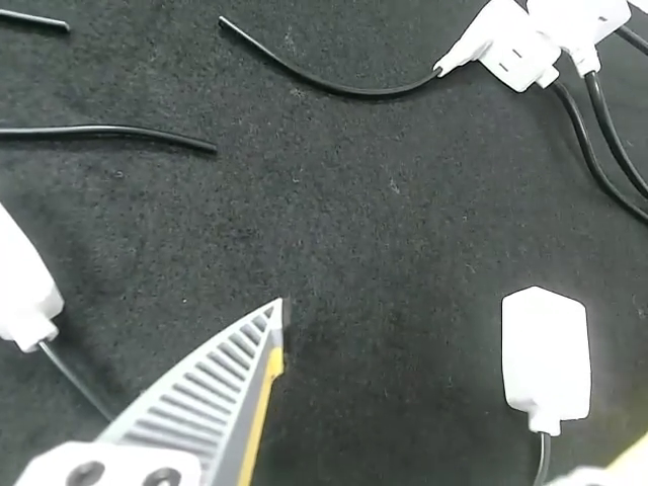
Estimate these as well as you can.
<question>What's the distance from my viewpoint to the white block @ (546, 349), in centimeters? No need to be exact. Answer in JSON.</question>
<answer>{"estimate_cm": 18}</answer>
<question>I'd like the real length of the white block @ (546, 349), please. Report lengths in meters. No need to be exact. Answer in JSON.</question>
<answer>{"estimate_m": 0.06}</answer>
